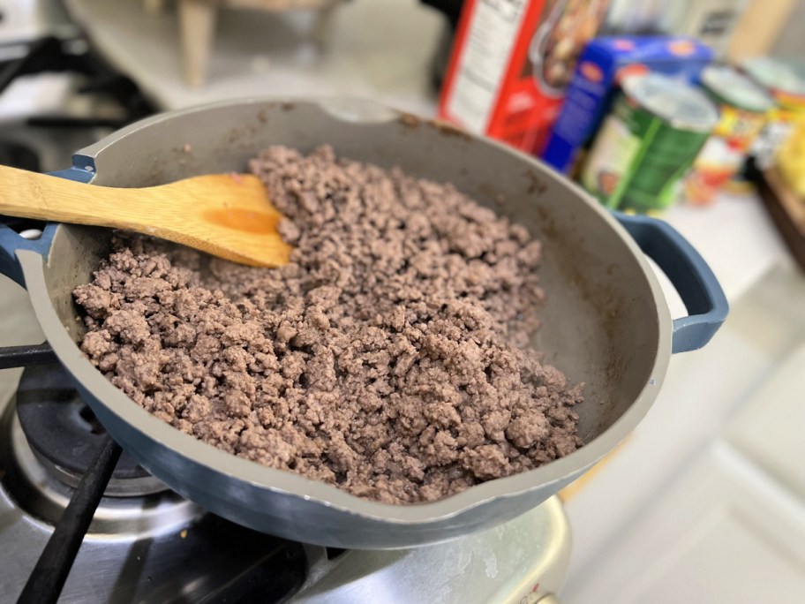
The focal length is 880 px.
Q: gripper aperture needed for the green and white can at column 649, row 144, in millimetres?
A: 74 millimetres
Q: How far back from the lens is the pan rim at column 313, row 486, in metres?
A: 0.366 metres
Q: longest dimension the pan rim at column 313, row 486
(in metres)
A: 0.252 metres
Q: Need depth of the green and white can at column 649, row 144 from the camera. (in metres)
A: 0.661 metres
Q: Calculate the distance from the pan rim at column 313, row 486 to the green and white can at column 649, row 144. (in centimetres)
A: 41.7 centimetres
